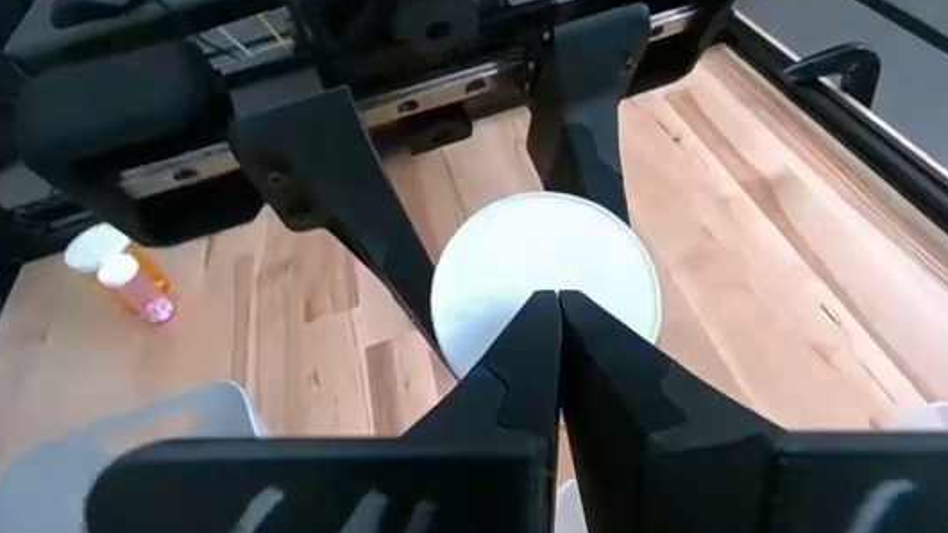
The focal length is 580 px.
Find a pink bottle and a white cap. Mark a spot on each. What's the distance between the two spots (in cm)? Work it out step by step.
Pink bottle: at (122, 276), depth ≈ 42.4 cm
White cap: at (101, 242), depth ≈ 43.9 cm
Difference in the image plane ≈ 3.6 cm
Depth difference = 43.9 - 42.4 = 1.5 cm
Total distance = √(difference in the image plane² + depth difference²) = √(3.6² + 1.5²) = 3.9 cm
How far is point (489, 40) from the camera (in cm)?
16.0
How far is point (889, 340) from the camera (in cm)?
35.1
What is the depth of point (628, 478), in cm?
6.3
